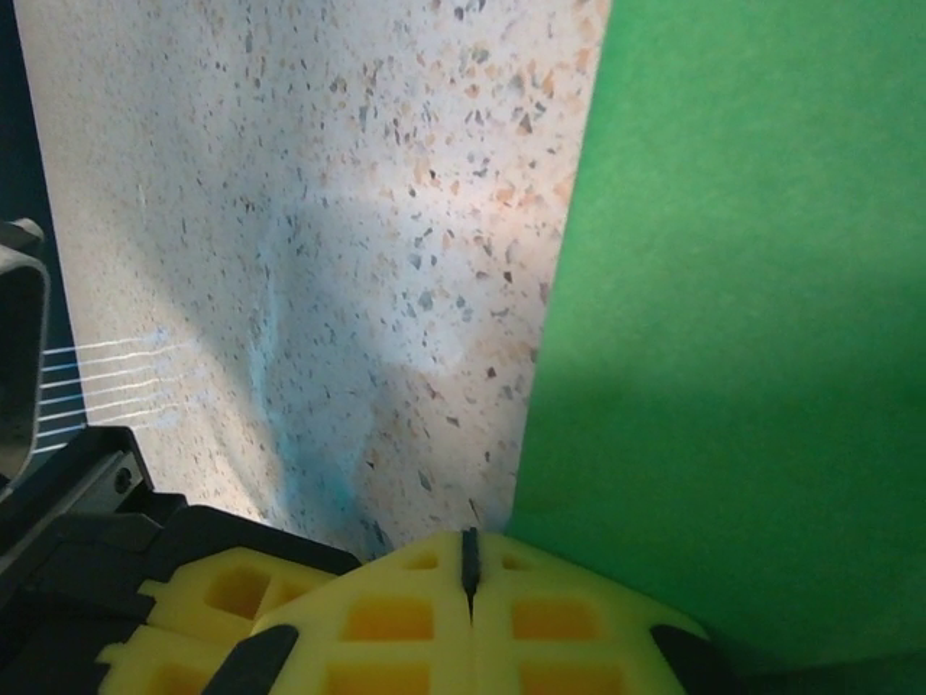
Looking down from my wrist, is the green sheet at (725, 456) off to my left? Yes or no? no
